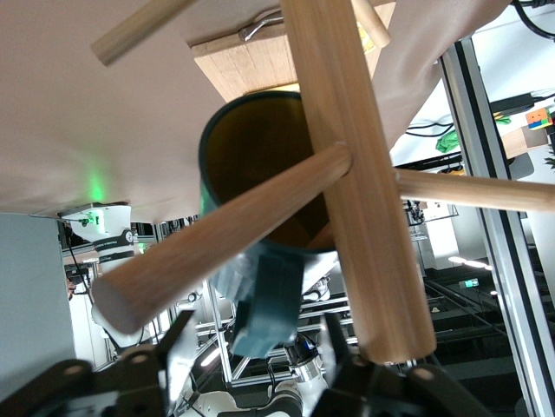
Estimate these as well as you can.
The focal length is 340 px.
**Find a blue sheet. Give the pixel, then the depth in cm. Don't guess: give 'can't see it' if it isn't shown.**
can't see it

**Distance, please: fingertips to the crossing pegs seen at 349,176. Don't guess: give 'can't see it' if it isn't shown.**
The crossing pegs seen at 349,176 is 9.8 cm away.

